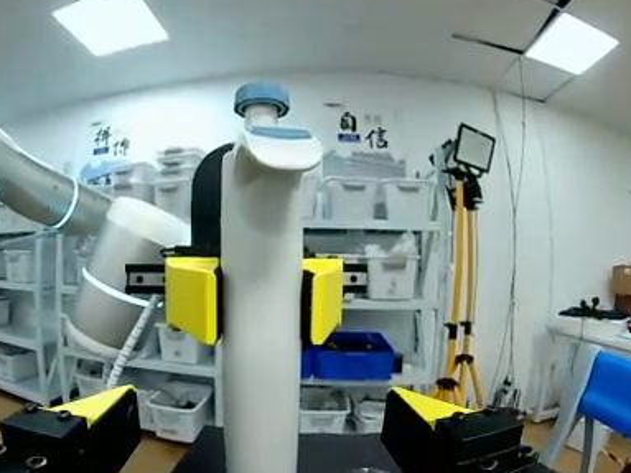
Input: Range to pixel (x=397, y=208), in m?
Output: About 1.863 m
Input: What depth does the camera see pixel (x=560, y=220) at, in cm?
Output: About 242.1 cm
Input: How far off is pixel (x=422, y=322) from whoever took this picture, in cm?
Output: About 218.2 cm
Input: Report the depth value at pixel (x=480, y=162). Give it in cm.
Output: About 166.9 cm
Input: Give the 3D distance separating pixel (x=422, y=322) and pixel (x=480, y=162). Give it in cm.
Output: About 109.0 cm
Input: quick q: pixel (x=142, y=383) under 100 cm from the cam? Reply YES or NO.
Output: NO
